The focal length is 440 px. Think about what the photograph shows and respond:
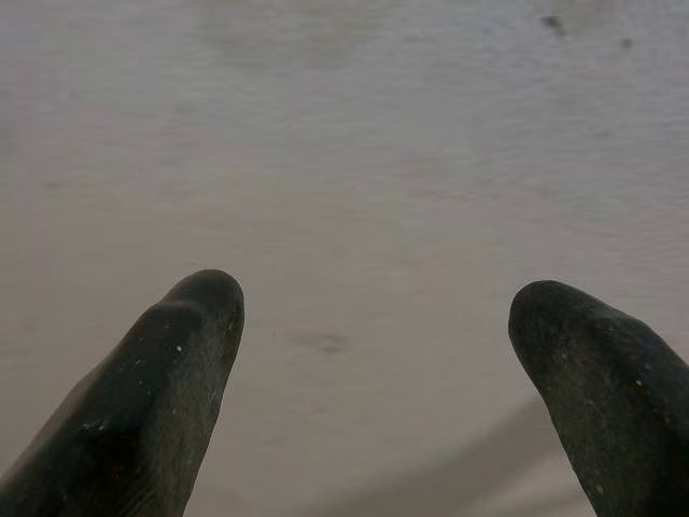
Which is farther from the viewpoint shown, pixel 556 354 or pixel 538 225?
pixel 538 225

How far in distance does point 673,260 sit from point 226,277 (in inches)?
8.28

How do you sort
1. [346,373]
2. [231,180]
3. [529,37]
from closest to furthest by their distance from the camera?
[529,37] < [231,180] < [346,373]

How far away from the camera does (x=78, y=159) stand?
205 millimetres

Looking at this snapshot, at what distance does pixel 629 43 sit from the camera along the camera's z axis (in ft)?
0.53

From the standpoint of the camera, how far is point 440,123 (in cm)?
18.4

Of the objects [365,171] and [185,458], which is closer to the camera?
[185,458]

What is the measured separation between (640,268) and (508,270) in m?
0.06

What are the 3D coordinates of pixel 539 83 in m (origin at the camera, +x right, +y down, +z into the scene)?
(0.073, -0.068, 0.171)

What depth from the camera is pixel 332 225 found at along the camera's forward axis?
0.705 ft

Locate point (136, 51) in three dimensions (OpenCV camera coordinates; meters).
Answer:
(-0.088, -0.083, 0.177)

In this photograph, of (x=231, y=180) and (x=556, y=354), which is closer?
(x=556, y=354)

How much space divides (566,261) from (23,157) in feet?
0.87

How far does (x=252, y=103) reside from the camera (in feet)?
0.61

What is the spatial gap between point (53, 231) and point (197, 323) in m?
0.20

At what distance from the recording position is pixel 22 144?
203 millimetres

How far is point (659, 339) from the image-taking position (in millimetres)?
71

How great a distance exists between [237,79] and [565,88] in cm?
13.1

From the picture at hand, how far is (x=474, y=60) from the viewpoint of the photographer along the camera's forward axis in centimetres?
17.0

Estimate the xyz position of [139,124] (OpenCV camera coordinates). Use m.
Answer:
(-0.094, -0.059, 0.194)

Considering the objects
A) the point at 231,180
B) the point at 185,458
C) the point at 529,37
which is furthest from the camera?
the point at 231,180

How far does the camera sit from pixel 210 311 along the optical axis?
0.08 meters

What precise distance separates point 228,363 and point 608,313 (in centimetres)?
7.5
